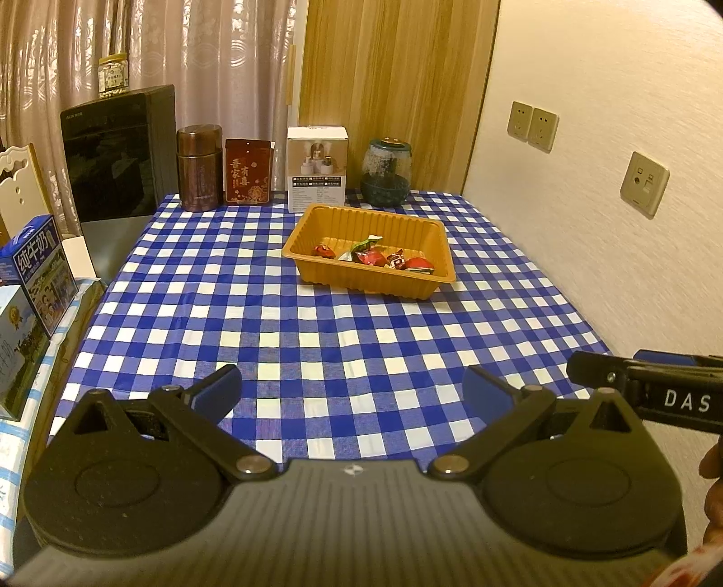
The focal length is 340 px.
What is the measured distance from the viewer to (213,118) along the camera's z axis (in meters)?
1.44

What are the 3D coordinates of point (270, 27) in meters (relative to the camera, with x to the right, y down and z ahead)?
(-0.383, -1.206, 1.201)

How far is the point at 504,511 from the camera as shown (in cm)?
4.3

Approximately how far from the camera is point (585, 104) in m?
0.48

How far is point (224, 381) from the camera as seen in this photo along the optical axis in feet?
0.38

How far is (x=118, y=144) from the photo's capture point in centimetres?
73.5

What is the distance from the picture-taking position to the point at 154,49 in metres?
1.12

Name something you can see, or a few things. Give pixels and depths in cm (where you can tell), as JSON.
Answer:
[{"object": "visible wrapped snacks", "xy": [375, 258]}, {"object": "orange tray", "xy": [316, 266], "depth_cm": 53.0}, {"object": "desk", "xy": [316, 343], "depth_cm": 45.9}]

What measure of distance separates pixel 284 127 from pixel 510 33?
3.826ft

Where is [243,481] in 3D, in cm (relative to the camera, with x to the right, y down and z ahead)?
(-2.1, 3.8, 5.5)

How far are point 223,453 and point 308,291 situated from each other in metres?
0.49

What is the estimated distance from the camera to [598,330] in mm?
516

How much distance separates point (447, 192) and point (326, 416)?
2.696ft

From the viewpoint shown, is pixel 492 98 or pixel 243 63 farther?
pixel 243 63

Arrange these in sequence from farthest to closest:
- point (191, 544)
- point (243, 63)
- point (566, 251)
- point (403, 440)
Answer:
point (243, 63), point (566, 251), point (403, 440), point (191, 544)

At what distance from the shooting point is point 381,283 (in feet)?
1.77

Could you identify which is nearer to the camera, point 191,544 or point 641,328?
point 191,544

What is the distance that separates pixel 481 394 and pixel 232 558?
101 mm
